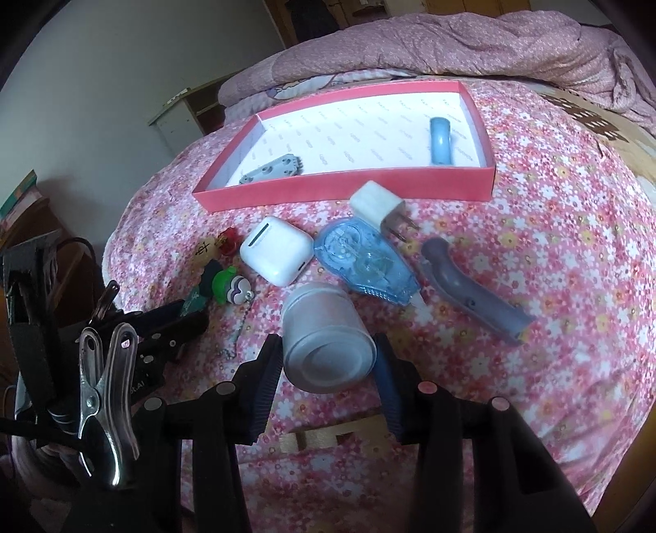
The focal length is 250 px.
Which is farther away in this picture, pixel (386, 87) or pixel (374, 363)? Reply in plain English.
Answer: Pixel (386, 87), I'd say.
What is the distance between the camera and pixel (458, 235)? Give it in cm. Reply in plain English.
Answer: About 14.6 cm.
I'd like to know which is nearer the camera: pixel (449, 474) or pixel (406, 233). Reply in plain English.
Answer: Should be pixel (449, 474).
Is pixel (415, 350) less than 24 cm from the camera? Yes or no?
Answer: yes
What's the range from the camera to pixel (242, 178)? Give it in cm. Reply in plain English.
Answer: About 24.8 cm from the camera.
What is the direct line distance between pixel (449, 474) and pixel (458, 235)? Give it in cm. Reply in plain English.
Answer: Close to 14.0 cm.
